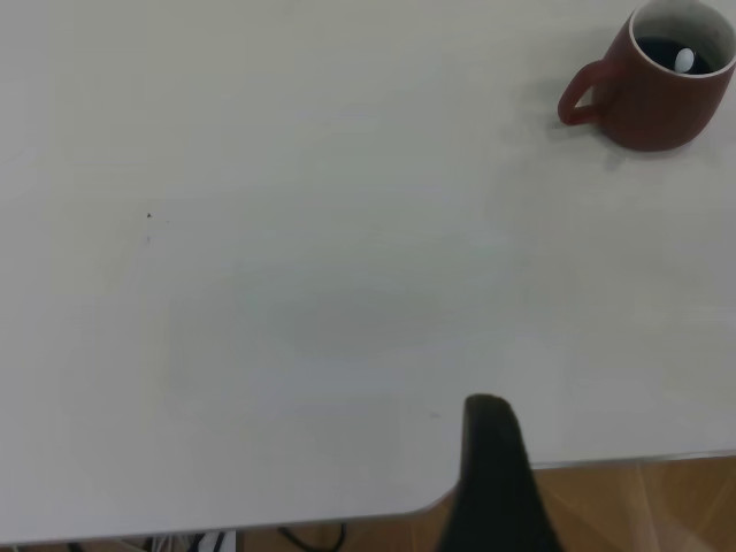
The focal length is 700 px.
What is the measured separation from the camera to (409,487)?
454mm

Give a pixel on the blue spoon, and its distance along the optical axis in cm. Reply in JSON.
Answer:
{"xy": [683, 59], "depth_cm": 56.3}

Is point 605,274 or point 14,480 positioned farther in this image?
point 605,274

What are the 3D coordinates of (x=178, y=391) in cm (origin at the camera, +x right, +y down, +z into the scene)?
(-13.5, 7.4, 48.4)

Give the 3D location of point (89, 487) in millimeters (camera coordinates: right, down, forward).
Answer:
(-184, 130, 456)

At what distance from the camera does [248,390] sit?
48.4 centimetres

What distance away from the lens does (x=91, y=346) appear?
49.8cm

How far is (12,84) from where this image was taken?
0.603m

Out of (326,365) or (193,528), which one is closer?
(193,528)

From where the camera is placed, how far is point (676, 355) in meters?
0.497

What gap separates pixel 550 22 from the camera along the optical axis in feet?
2.087

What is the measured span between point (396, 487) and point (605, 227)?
25.4 cm

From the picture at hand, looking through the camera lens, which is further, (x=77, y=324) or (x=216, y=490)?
(x=77, y=324)

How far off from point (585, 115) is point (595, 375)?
22.0 centimetres

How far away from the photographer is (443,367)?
49.2cm

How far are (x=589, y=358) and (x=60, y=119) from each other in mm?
460

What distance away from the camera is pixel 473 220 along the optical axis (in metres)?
0.545

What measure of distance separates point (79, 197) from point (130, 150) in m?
0.056

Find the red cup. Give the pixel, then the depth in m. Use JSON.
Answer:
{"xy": [658, 99], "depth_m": 0.528}
